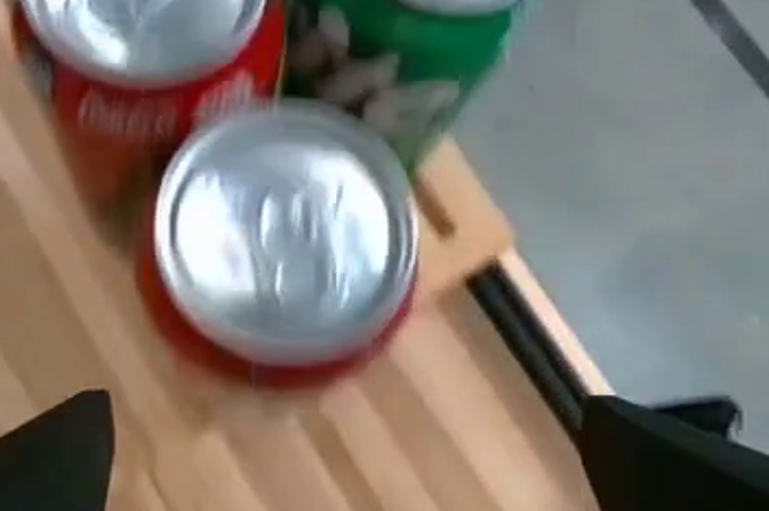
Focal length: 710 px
Prompt: Using top-left origin pixel coordinates, which of the red-and-white can @ column 149, row 16 or the silver can @ column 280, row 212 has the minimum vertical coordinate?
Response: the red-and-white can

Prompt: To push the red-and-white can @ column 149, row 16 off the nearer of the photo's left and right edges, which side of it do I poke, left or right?
Response: right

Prompt: If you crop this photo a little at a time from the top edge, which of the silver can @ column 280, row 212 or the red-and-white can @ column 149, row 16 gets cut off first?
Response: the red-and-white can

Prompt: If an outpainting tool extended the scene outward past the red-and-white can @ column 149, row 16, away from the silver can @ column 280, row 212, which border would grow, left or right?
Response: left

